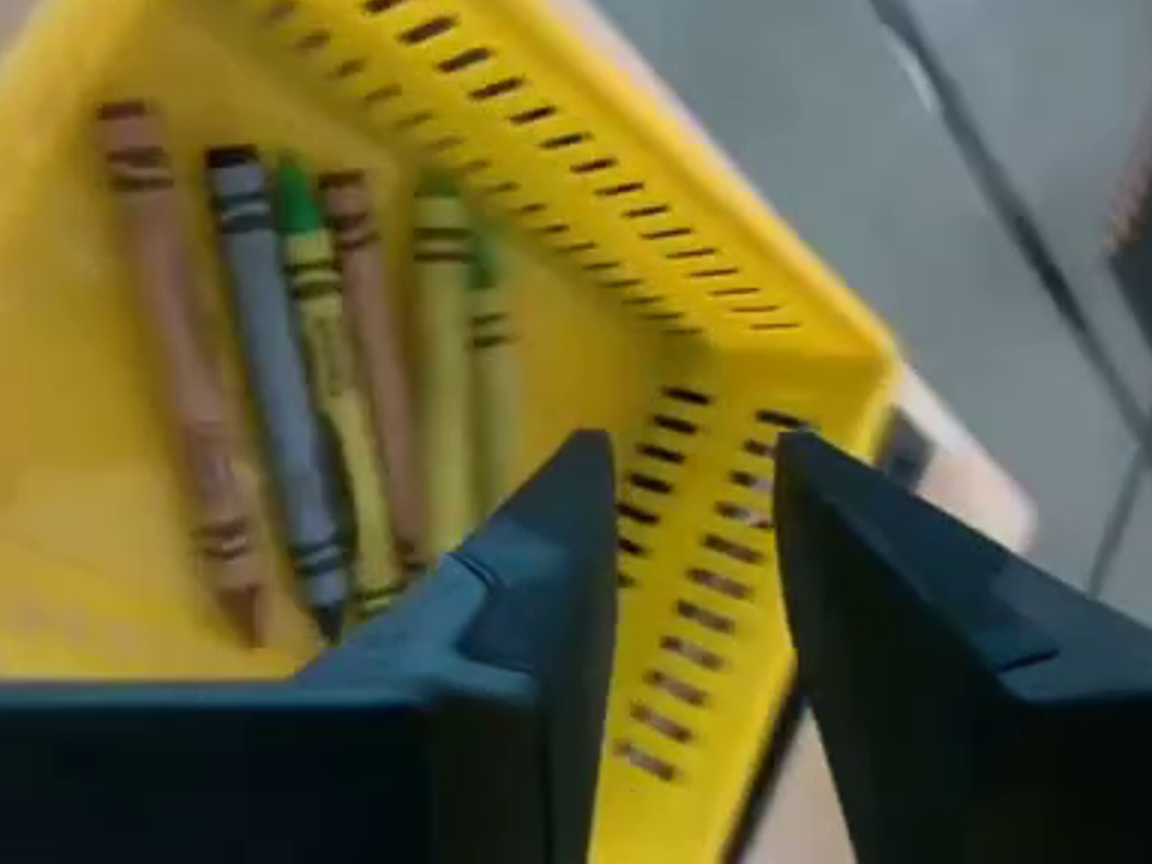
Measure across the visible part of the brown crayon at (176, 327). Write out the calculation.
True size ≈ 9.0 cm
Opposite edges: (121, 103), (255, 642)
Size in pixels = sqrt((255 - 121)^2 + (642 - 103)^2) = 555 px
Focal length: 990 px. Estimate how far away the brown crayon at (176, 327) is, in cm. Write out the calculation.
Distance from the camera = focal length * true size / size in pixels = 990 * 9.0 / 555 = 16.1 cm
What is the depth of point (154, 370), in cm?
15.7
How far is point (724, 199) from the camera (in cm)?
16.7
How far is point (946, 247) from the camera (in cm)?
175.9
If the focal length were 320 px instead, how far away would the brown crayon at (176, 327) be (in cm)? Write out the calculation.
Distance from the camera = focal length * true size / size in pixels = 320 * 9.0 / 555 = 5.2 cm
